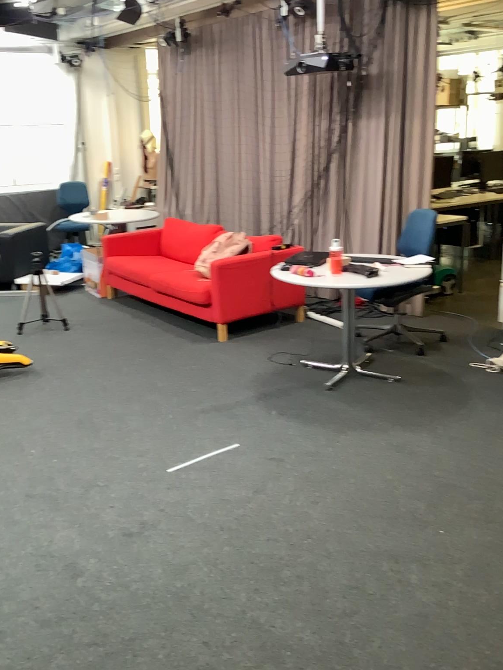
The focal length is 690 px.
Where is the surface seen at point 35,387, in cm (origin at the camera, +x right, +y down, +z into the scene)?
(-142, 35, 452)

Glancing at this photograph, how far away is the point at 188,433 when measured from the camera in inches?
150

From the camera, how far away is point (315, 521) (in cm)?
295

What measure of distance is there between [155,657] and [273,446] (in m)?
1.55

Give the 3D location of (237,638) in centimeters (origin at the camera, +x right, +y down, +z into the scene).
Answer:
(-5, 98, 229)

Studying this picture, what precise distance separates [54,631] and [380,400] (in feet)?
7.91

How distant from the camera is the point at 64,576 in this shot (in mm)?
2609

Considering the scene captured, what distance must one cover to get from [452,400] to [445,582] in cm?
176

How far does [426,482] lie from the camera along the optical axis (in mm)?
3239

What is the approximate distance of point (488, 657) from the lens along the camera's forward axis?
7.25ft

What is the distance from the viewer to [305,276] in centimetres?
427

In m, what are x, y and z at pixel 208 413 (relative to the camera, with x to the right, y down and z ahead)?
(-0.25, 0.46, 4.07)

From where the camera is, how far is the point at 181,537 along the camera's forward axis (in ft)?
9.34

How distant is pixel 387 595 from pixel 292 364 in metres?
2.47

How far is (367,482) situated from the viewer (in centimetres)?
325

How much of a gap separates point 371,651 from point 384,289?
2.37 metres

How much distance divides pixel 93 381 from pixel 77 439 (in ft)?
3.02

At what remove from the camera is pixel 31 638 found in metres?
2.30
